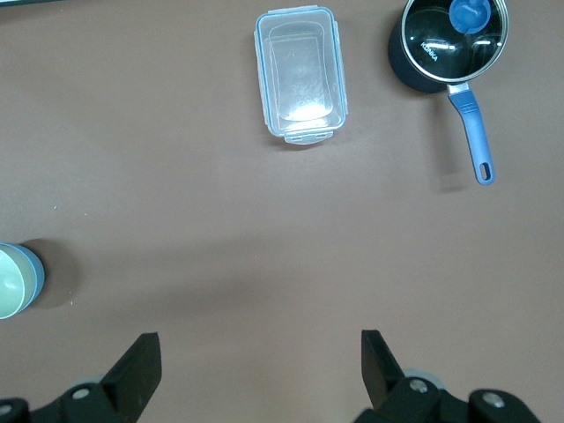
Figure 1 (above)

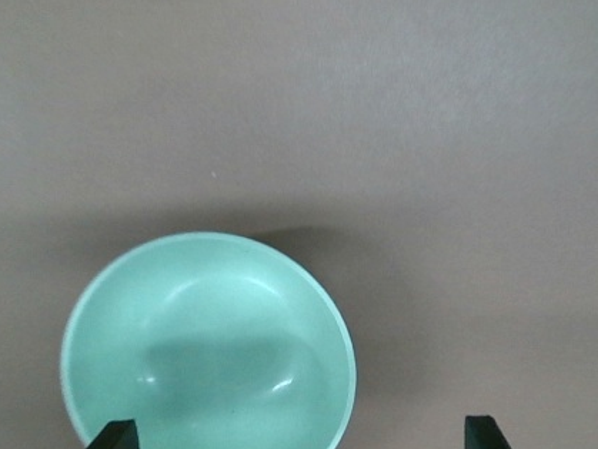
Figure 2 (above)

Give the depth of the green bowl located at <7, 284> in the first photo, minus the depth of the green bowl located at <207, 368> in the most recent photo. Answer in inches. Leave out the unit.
11.7

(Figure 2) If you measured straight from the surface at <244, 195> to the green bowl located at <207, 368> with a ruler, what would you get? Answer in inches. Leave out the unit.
3.8

